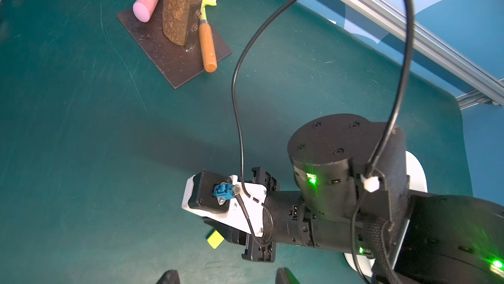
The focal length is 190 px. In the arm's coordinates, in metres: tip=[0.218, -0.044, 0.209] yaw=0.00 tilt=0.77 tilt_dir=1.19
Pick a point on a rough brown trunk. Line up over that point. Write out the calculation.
Rough brown trunk: pixel (179, 11)
Where the gripper would land: (184, 225)
Error right in the image ~ -0.027 m
Error up in the image ~ 0.276 m
Image right, in the arm's axes = (cos(yaw), sin(yaw)) = (cos(0.00), sin(0.00)) = (1.000, 0.000)
Image up, in the arm's axes = (-sin(yaw), cos(yaw)) = (0.000, 1.000)
Move = error right * image right + error up * image up = -0.027 * (1.000, 0.000) + 0.276 * (0.000, 1.000) = (-0.027, 0.276) m
New position = tip + move = (0.218, -0.044) + (-0.027, 0.276) = (0.191, 0.232) m
Length of the move = sqrt((-0.027)**2 + 0.276**2) = 0.277 m
Lined up already (within 0.02 m)? 0.277 >= 0.02, so no
